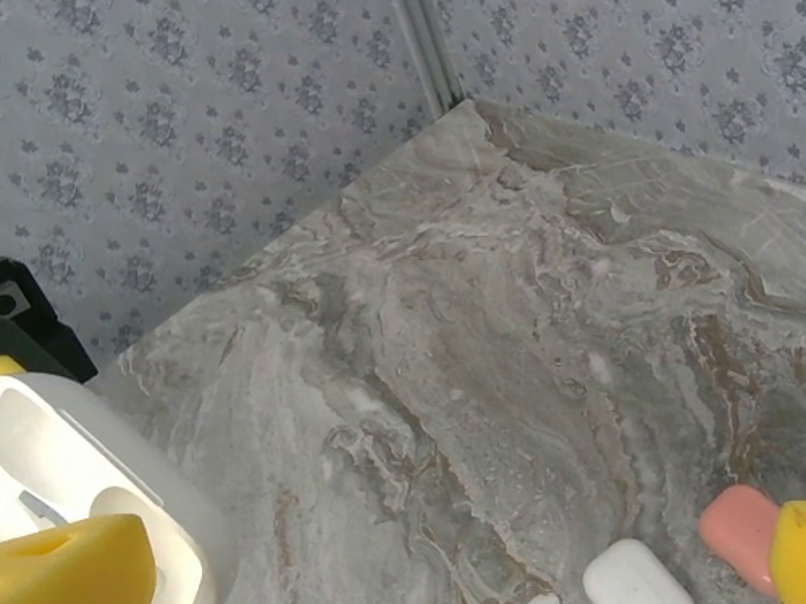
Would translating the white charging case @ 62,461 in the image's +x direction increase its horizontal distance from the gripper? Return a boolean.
False
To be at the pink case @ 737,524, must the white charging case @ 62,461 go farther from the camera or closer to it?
Farther
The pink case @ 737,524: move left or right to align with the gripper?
Left
